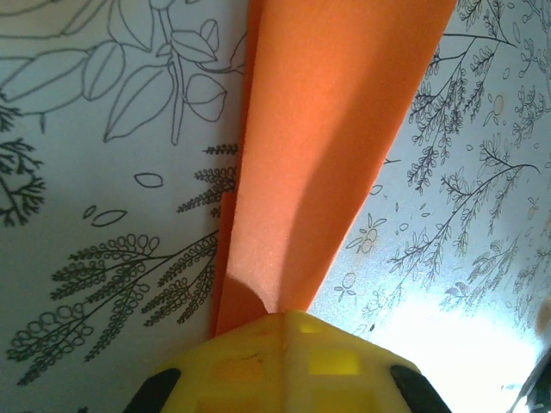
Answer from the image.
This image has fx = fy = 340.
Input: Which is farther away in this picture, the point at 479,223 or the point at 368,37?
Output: The more distant is the point at 479,223.
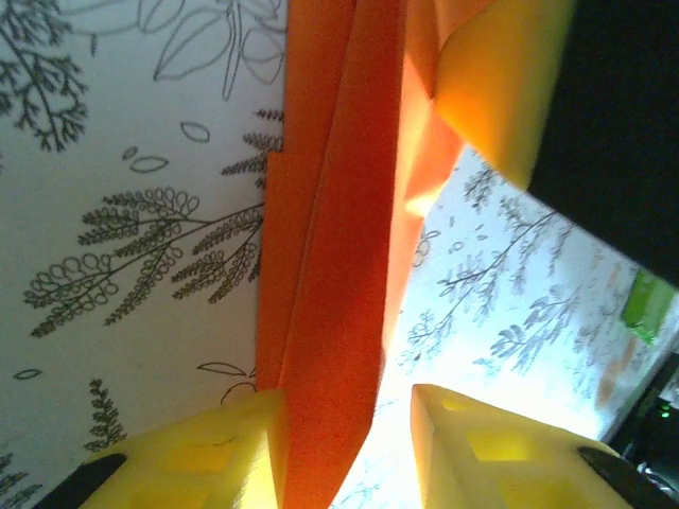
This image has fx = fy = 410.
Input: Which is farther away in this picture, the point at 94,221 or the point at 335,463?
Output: The more distant is the point at 335,463.
